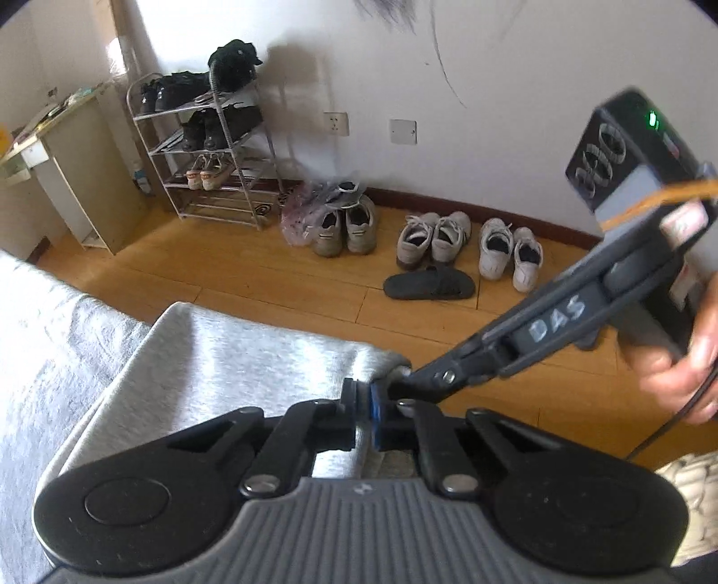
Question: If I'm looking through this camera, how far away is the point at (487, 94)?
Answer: 772 millimetres

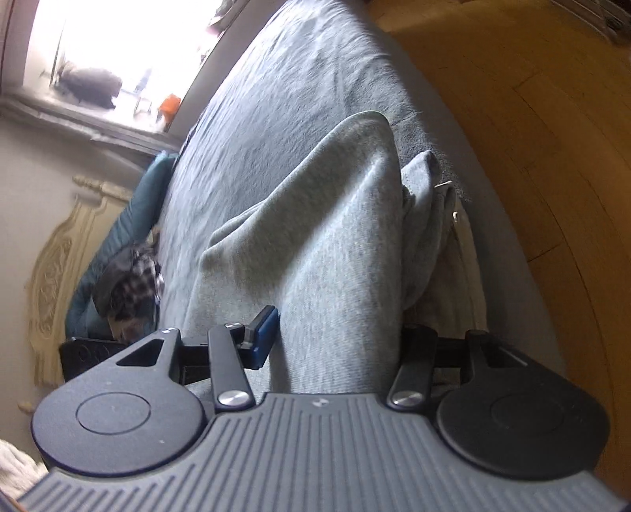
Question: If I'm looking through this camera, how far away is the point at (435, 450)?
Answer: 42 millimetres

